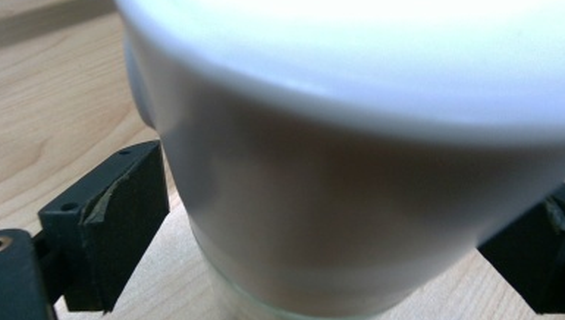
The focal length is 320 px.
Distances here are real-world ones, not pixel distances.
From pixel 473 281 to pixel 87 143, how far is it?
22.4 cm

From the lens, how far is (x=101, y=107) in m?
0.20

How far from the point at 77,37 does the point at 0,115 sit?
9.5 centimetres

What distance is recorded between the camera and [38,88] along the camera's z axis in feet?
0.70

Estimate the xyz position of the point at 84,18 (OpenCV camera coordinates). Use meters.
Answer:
(-0.174, -0.125, 0.274)

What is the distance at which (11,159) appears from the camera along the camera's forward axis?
174 millimetres

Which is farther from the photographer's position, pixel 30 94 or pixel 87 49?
pixel 87 49

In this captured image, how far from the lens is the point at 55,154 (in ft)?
0.59

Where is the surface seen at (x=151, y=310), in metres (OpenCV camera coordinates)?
(-0.057, 0.065, 0.138)

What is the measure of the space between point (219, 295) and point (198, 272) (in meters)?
0.01

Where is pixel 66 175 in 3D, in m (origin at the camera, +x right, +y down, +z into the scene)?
(-0.118, 0.008, 0.171)

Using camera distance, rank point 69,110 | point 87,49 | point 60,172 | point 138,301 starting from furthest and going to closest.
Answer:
point 87,49
point 69,110
point 60,172
point 138,301

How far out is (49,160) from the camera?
0.578 ft

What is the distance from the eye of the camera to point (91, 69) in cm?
23.1

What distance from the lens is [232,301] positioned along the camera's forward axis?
144 millimetres

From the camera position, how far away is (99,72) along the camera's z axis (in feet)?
0.75

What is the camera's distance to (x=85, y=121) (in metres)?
0.20

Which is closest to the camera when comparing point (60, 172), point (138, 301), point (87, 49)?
point (138, 301)

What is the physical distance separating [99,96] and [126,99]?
0.063ft

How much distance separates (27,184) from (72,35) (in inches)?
5.99

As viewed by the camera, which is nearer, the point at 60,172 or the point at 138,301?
the point at 138,301

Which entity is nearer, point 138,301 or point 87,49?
point 138,301

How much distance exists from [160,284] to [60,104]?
14.2 centimetres
